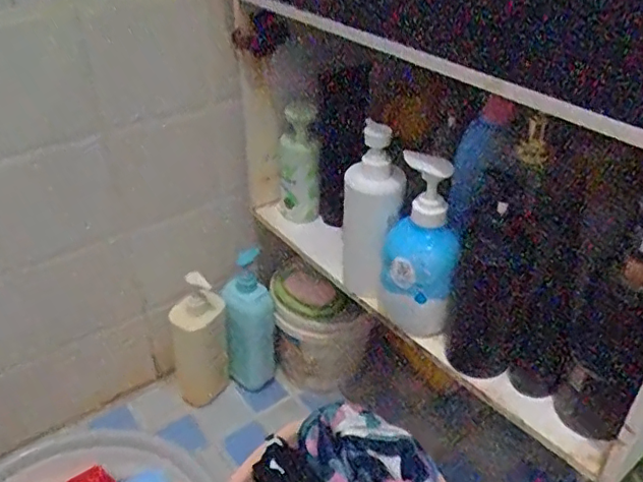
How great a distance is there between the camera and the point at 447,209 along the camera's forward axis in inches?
23.44

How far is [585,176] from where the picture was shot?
563 mm

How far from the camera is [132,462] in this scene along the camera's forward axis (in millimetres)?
802

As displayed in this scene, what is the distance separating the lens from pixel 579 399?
56.2 cm

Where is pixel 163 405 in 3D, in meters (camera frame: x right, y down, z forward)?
(-0.281, 0.292, 1.025)

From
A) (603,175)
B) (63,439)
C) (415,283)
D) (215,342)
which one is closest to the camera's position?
(603,175)

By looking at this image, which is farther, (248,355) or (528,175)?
(248,355)

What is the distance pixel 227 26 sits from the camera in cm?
75.4

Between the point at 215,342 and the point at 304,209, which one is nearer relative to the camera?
the point at 304,209

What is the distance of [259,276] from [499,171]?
0.45 m

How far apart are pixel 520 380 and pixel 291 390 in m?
0.52

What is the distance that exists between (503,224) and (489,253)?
0.03 m

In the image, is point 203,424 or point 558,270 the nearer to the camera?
point 558,270

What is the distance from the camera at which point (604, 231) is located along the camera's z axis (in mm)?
563

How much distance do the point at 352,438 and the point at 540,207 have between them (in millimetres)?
364

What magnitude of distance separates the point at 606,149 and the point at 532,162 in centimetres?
6.7

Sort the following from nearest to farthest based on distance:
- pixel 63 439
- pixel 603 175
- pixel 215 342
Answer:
pixel 603 175 < pixel 63 439 < pixel 215 342

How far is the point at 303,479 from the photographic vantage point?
2.341ft

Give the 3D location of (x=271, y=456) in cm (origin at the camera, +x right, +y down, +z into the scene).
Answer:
(-6.8, 28.9, 77.4)

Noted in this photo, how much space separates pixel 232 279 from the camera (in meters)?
0.91

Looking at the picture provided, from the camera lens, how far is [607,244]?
1.845ft

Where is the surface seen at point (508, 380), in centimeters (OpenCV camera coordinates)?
(19.4, 14.5, 59.8)

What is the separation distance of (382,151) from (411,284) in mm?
148
